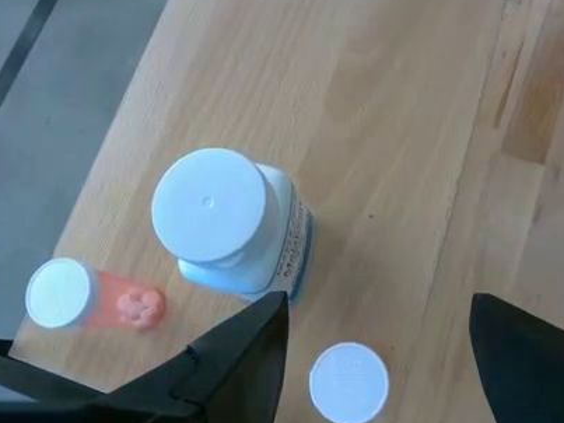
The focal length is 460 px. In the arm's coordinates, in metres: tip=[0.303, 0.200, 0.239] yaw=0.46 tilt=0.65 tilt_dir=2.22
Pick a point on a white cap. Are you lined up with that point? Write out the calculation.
White cap: pixel (349, 373)
Going straight down, the gripper lands at: (401, 341)
Offset right in the picture ~ -0.016 m
Offset up in the picture ~ -0.013 m
Picture right, in the arm's axes = (cos(yaw), sin(yaw)) = (cos(0.46), sin(0.46)) = (0.896, 0.444)
Picture up, in the arm's axes = (-sin(yaw), cos(yaw)) = (-0.444, 0.896)
Move = offset right * picture right + offset up * picture up = -0.016 * (0.896, 0.444) + (-0.013) * (-0.444, 0.896) = (-0.009, -0.019) m
Goal = tip + move = (0.303, 0.200) + (-0.009, -0.019) = (0.294, 0.181) m
Distance to move = sqrt((-0.009)**2 + (-0.019)**2) = 0.021 m
Lined up (within 0.02 m)? 0.021 >= 0.02, so no
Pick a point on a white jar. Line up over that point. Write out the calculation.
White jar: pixel (230, 216)
Going straight down, the gripper lands at: (401, 341)
Offset right in the picture ~ -0.050 m
Offset up in the picture ~ 0.034 m
Picture right, in the arm's axes = (cos(yaw), sin(yaw)) = (cos(0.46), sin(0.46)) = (0.896, 0.444)
Picture up, in the arm's axes = (-sin(yaw), cos(yaw)) = (-0.444, 0.896)
Move = offset right * picture right + offset up * picture up = -0.050 * (0.896, 0.444) + 0.034 * (-0.444, 0.896) = (-0.060, 0.008) m
Goal = tip + move = (0.303, 0.200) + (-0.060, 0.008) = (0.243, 0.208) m
Distance to move = sqrt((-0.060)**2 + 0.008**2) = 0.061 m
Lined up before the move (within 0.02 m)? 0.061 >= 0.02, so no
